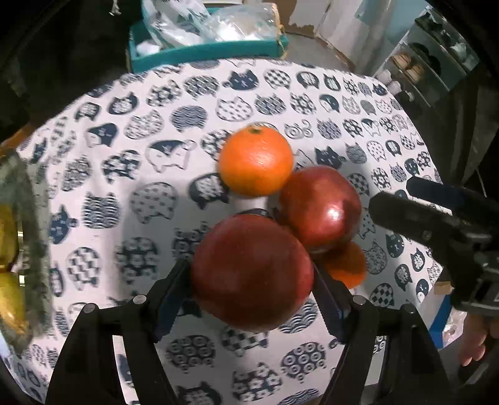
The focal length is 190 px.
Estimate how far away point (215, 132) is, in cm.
18.9
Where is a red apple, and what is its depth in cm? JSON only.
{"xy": [251, 272], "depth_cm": 8.2}
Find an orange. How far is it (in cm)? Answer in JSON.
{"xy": [255, 160], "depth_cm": 13.4}
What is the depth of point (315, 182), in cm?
12.3
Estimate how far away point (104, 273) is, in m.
0.111
